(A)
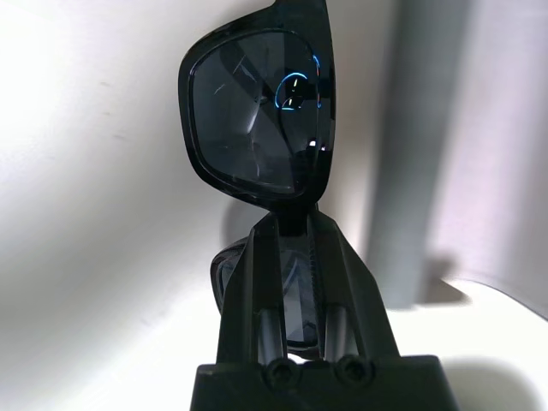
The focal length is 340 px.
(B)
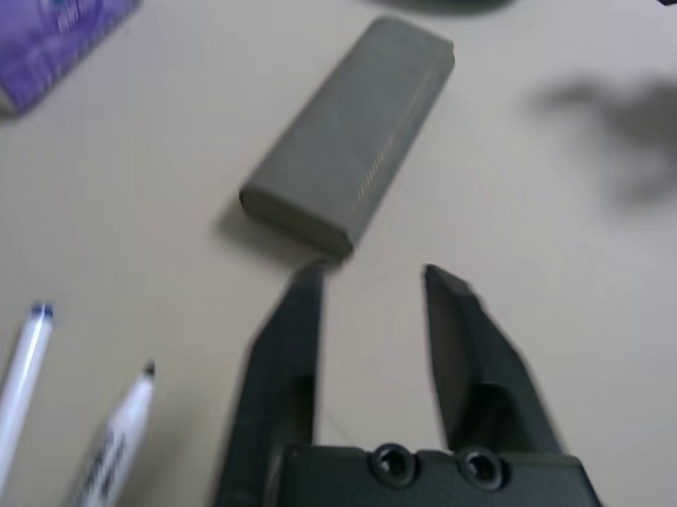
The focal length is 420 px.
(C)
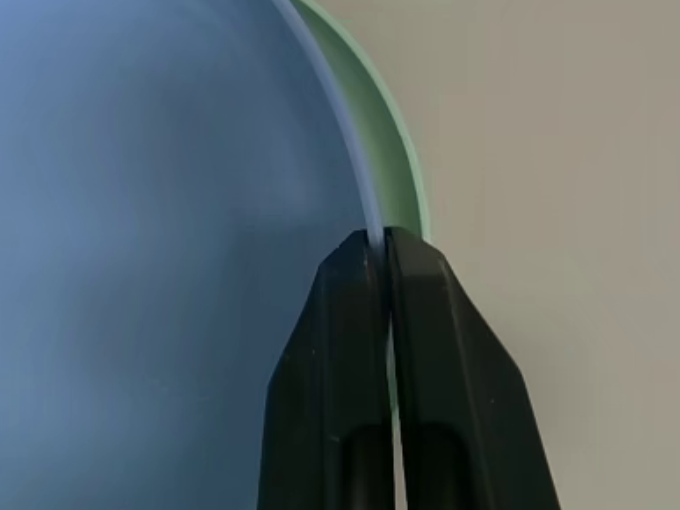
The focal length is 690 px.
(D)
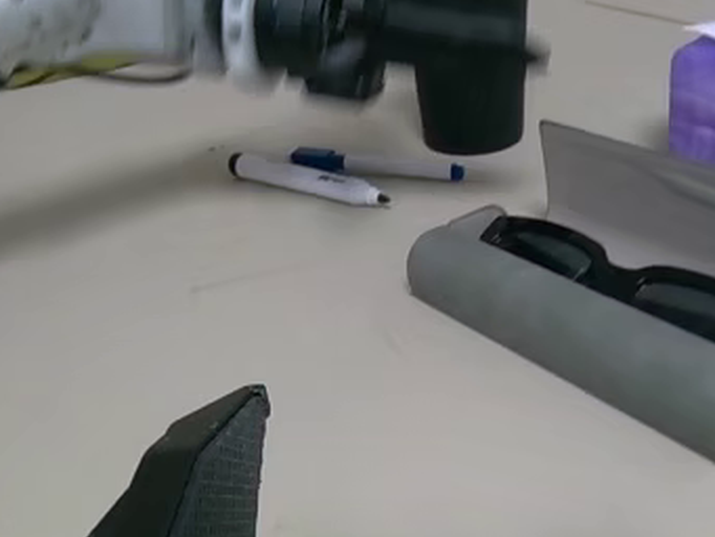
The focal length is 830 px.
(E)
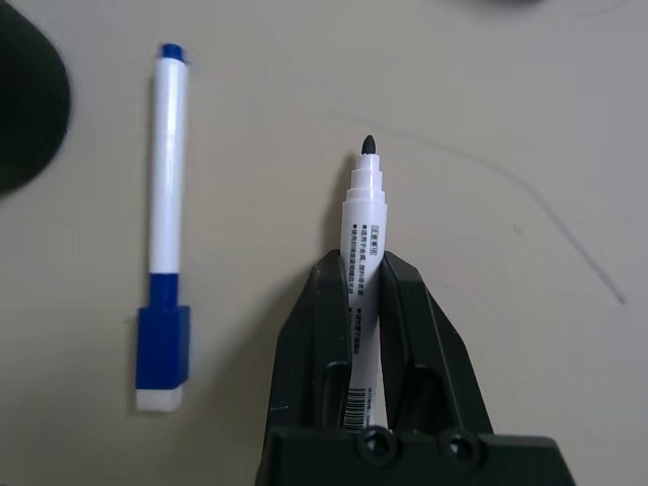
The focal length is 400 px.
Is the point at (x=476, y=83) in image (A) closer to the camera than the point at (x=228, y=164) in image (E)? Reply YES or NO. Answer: NO
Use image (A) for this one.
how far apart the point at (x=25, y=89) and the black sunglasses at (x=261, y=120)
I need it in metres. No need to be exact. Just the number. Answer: 0.10
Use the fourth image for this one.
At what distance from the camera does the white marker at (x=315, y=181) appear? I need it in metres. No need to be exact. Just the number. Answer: 0.47
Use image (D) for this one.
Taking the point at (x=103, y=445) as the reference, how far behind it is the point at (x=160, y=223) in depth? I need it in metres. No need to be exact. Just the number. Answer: 0.17
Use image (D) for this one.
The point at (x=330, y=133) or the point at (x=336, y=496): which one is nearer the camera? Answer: point at (x=336, y=496)
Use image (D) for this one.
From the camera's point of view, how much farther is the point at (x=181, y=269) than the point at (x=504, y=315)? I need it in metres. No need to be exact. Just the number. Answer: 0.10
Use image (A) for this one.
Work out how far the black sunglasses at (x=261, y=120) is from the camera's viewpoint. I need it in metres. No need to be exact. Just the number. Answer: 0.12
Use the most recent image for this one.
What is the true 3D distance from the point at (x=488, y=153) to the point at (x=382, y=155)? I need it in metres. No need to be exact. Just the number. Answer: 0.03
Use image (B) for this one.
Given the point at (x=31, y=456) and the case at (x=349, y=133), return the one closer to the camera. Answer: point at (x=31, y=456)
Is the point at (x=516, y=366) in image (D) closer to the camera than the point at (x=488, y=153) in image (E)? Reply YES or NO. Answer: NO
